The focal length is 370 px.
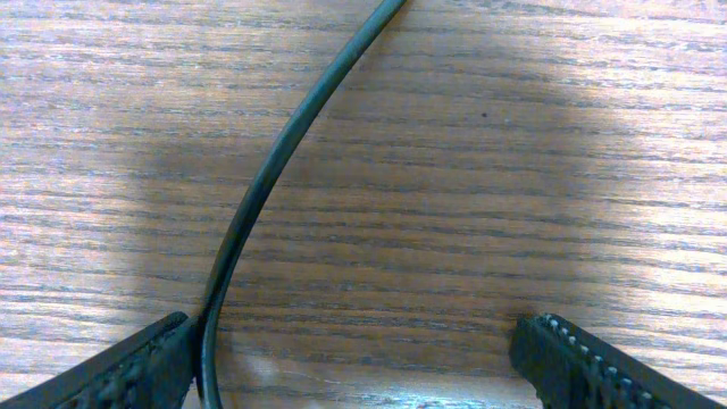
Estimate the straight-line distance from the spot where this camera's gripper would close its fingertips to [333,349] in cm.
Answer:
1.0

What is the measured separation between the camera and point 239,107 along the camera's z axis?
99 millimetres

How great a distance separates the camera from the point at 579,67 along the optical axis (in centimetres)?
9.8

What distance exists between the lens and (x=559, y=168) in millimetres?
98

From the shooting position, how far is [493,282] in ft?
0.321

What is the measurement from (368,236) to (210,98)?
0.057m

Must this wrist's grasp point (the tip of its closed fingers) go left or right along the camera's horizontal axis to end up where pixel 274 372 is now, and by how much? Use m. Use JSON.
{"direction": "left", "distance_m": 0.024}

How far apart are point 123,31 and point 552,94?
0.386 feet

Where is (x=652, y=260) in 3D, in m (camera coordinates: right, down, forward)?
(0.077, 0.015, 0.098)

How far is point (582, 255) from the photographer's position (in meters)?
0.098

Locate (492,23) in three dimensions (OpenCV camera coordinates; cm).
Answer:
(3.4, -4.9, 9.9)

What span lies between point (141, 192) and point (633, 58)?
13.7cm

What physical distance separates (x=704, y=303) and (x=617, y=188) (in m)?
0.039

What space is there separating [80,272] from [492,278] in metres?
0.111

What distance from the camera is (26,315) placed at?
0.099 m

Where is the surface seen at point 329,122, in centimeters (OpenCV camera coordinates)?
(-1.0, -2.2, 9.9)

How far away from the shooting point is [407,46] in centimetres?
9.9

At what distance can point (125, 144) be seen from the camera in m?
0.099

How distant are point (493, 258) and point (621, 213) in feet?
0.120

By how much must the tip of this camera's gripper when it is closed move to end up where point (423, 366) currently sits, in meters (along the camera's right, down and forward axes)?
(0.016, 0.009, 0.003)

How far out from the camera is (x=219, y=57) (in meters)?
0.099
